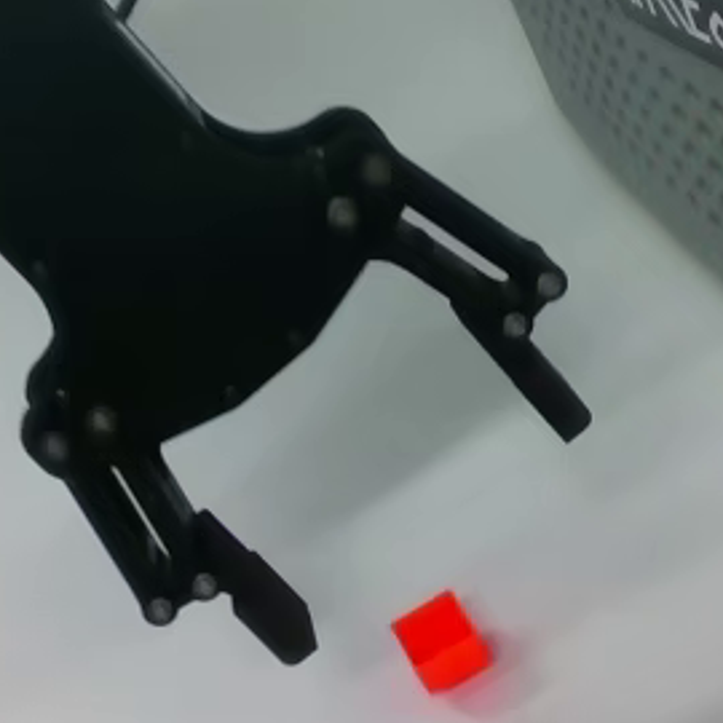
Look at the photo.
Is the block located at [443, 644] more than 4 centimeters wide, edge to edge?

No.

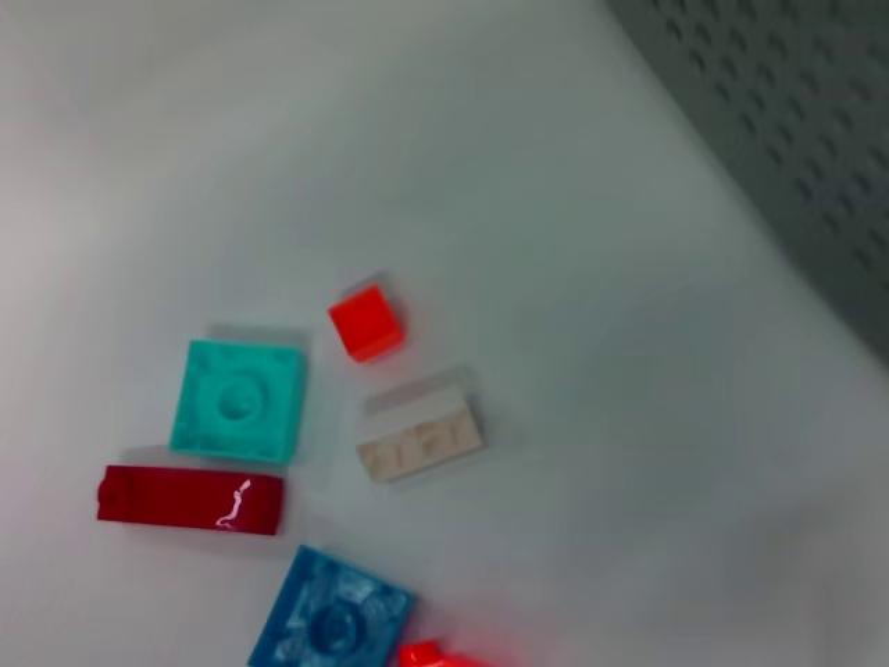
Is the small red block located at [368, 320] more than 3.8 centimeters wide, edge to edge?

No.

